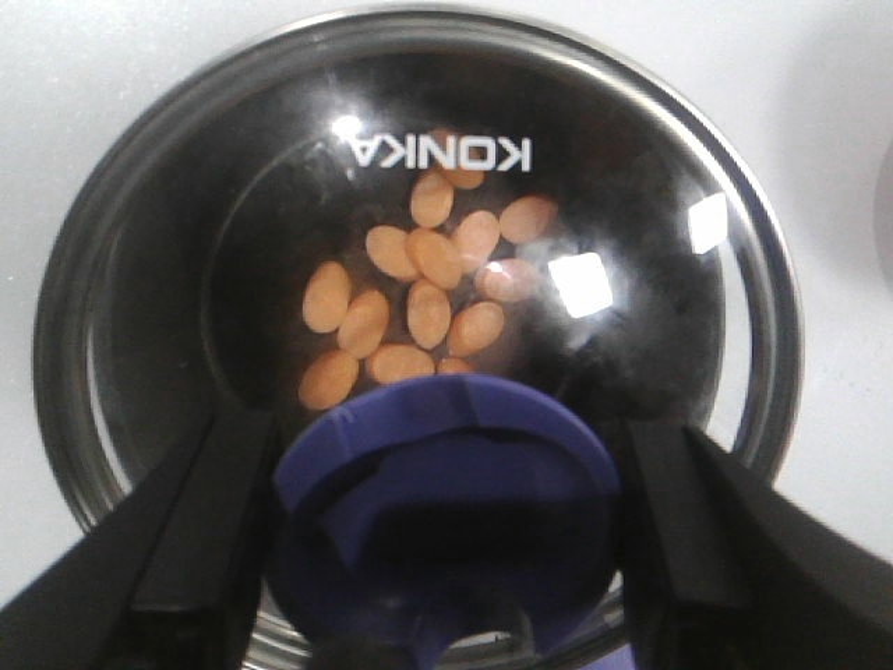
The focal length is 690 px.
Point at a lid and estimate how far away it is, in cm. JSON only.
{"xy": [380, 198], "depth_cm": 25.7}
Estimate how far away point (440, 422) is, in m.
0.095
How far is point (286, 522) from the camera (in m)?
0.097
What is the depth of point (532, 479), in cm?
9.9
